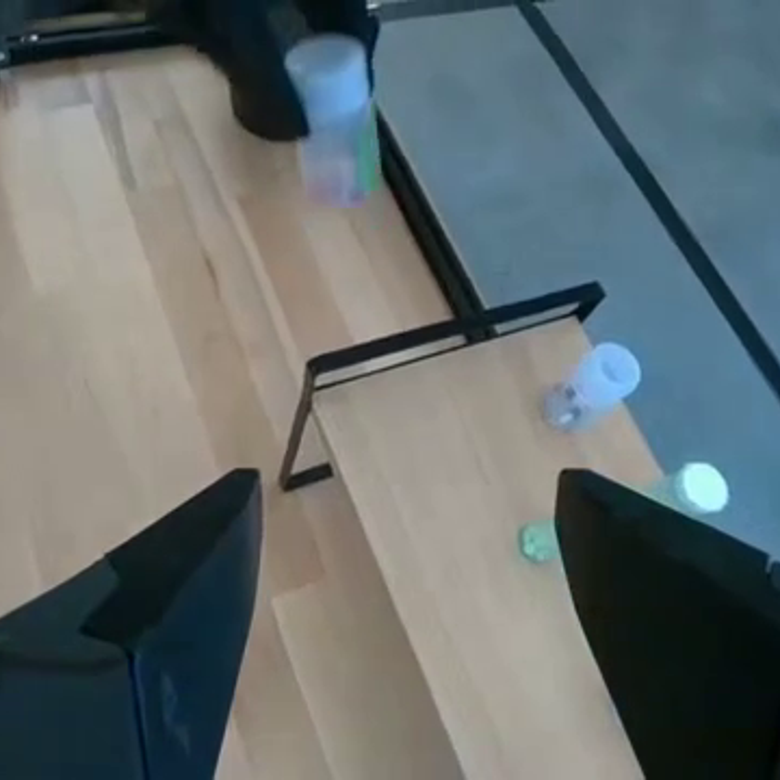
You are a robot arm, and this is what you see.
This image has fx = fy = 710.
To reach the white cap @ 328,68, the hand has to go left.
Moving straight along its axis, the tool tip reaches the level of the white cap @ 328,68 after 7.4 in.
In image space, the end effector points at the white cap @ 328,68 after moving up.
